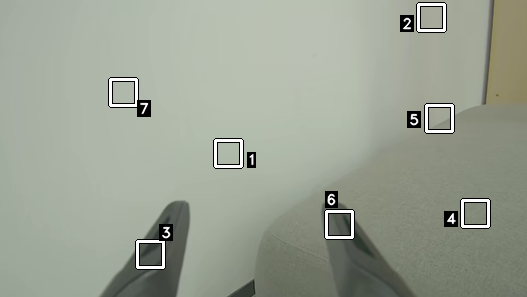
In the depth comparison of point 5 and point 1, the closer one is point 1.
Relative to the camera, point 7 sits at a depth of 66.3 cm.
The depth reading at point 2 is 134.1 cm.
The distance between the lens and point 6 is 9.0 cm.
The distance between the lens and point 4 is 50.2 cm.
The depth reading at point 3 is 8.3 cm.
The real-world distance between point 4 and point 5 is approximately 112.6 cm.
